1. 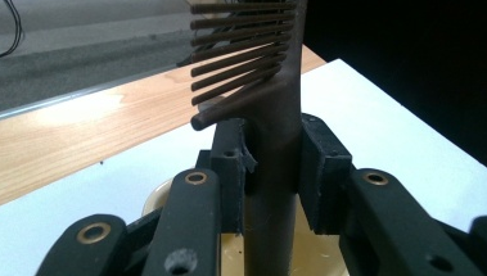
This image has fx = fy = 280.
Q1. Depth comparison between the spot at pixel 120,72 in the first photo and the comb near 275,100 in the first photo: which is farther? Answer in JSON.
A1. {"estimate": "spot at pixel 120,72 in the first photo"}

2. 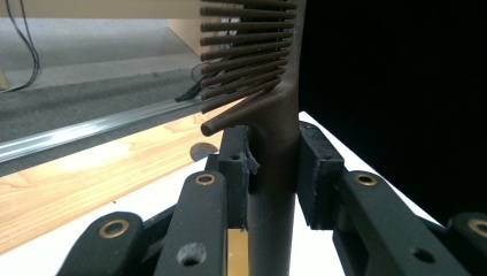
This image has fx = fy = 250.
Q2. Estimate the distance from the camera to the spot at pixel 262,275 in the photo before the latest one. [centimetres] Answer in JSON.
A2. {"estimate_cm": 11.4}

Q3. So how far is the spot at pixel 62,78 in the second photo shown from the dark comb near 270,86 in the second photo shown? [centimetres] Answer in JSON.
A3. {"estimate_cm": 156.9}

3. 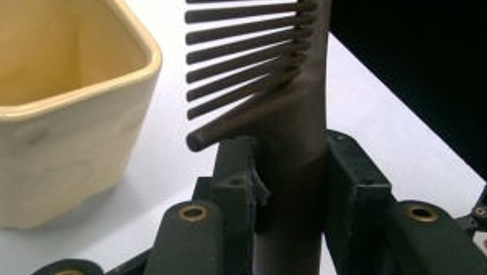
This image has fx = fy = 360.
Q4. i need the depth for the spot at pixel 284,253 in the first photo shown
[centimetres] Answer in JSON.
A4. {"estimate_cm": 11.0}

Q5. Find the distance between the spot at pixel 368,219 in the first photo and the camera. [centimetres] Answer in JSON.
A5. {"estimate_cm": 6.4}

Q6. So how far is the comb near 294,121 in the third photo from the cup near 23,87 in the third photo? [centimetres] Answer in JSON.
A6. {"estimate_cm": 19.2}

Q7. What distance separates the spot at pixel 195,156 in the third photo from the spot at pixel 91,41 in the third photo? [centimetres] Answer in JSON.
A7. {"estimate_cm": 11.2}

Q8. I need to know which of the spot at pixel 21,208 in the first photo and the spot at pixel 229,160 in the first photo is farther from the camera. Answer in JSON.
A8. {"estimate": "spot at pixel 21,208 in the first photo"}

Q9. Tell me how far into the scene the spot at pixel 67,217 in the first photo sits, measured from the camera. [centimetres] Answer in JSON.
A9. {"estimate_cm": 20.6}

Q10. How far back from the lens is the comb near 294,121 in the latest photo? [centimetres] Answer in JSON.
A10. {"estimate_cm": 8.4}

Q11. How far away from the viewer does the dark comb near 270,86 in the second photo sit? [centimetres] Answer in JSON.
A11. {"estimate_cm": 8.3}

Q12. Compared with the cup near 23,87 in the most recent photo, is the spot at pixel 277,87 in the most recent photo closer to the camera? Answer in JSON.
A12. {"estimate": true}

